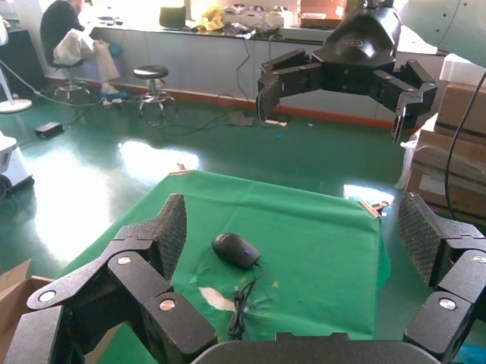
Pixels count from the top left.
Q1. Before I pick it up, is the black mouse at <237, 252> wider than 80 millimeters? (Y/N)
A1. N

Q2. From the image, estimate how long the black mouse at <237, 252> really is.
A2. around 94 millimeters

